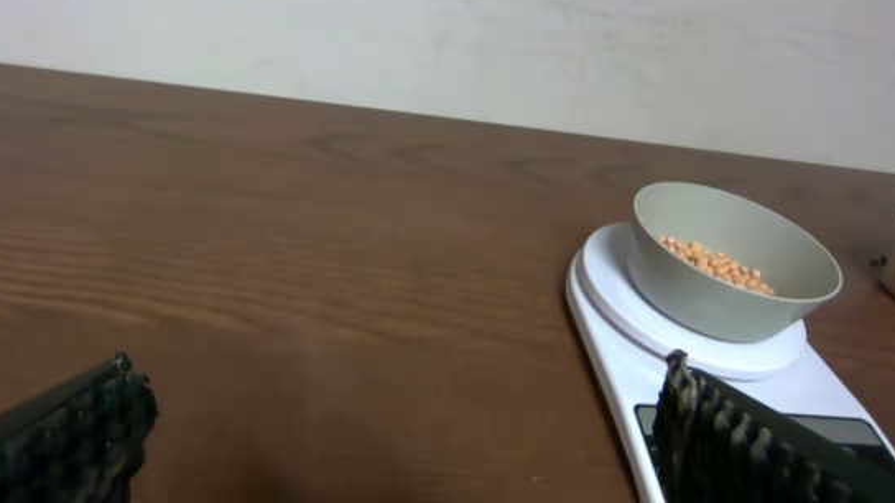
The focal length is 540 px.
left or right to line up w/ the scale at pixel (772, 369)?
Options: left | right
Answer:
right
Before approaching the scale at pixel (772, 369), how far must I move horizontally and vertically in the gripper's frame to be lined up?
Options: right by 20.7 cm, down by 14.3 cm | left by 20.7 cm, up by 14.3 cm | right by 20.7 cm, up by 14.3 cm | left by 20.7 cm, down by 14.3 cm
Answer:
right by 20.7 cm, down by 14.3 cm
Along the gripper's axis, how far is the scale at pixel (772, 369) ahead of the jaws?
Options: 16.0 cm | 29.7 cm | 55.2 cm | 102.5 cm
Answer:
16.0 cm
